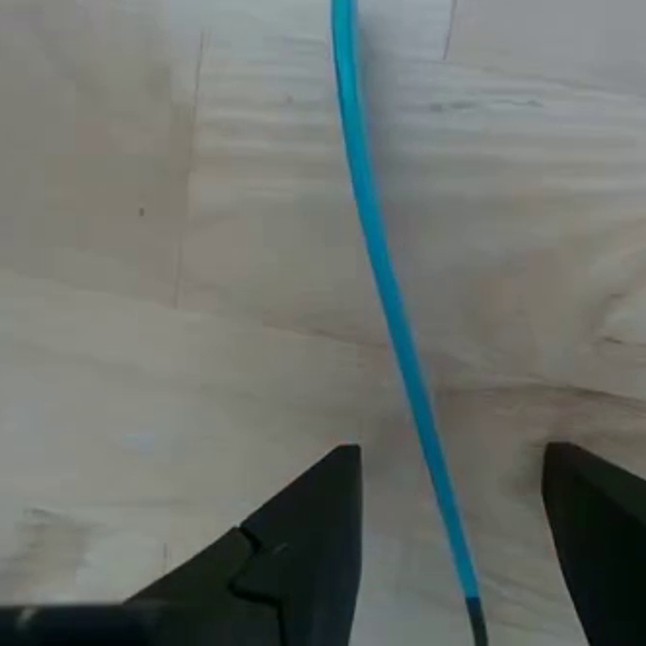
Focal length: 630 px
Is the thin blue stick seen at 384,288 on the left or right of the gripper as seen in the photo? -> Left
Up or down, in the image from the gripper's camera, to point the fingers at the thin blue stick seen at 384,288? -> Up
